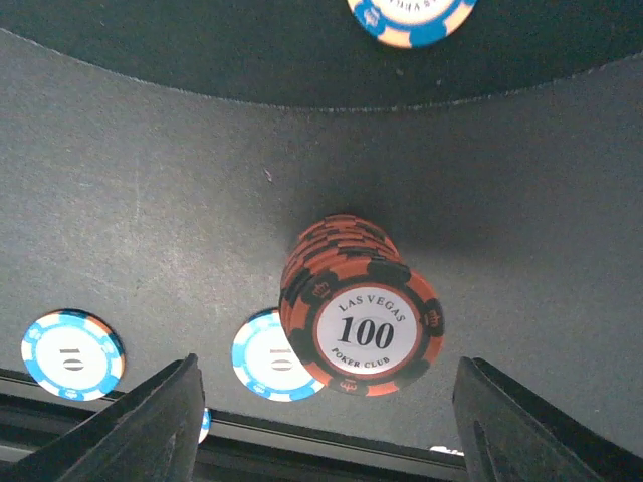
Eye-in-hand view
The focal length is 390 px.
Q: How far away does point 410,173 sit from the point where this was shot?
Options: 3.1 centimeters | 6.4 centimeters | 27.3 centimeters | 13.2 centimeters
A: 13.2 centimeters
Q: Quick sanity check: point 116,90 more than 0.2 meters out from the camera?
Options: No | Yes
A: No
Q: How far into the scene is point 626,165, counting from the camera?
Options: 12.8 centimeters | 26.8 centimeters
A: 12.8 centimeters
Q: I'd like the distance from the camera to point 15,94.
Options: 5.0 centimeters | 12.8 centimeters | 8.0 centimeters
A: 12.8 centimeters
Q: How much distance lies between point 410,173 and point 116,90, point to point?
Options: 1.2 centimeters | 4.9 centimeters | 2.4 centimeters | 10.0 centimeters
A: 10.0 centimeters
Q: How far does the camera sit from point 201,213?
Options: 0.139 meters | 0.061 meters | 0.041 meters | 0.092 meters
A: 0.139 meters
